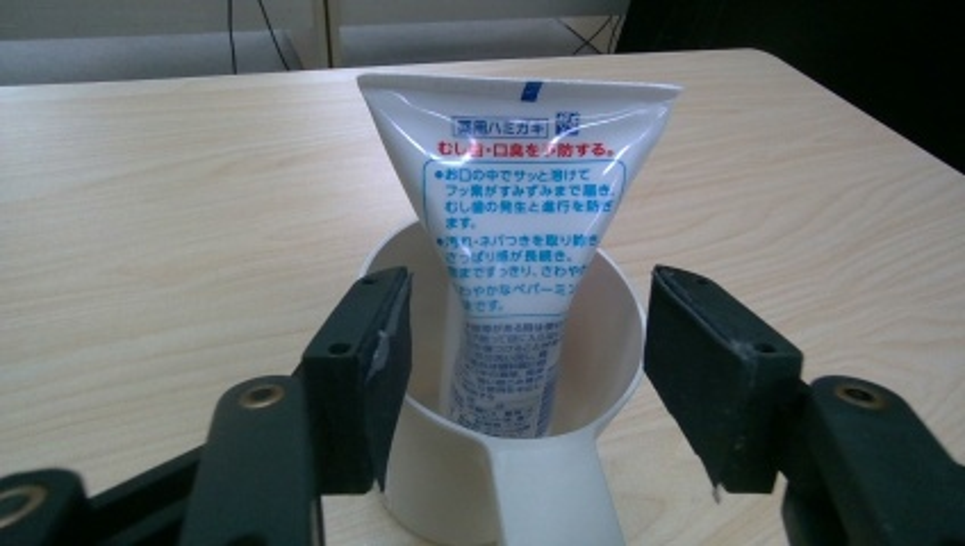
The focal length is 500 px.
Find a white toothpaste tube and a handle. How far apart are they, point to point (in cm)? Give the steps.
White toothpaste tube: pixel (517, 153), depth ≈ 9.0 cm
Handle: pixel (554, 501), depth ≈ 9.4 cm
Difference across the image ≈ 6.6 cm
Depth difference = 9.4 − 9.0 = 0.4 cm
Total distance = √(difference across the image² + depth difference²) = √(6.6² + 0.4²) = 6.6 cm
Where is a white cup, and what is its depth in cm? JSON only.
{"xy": [517, 510], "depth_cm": 9.2}
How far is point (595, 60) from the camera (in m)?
0.460
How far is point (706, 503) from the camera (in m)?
0.200
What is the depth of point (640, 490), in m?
0.199
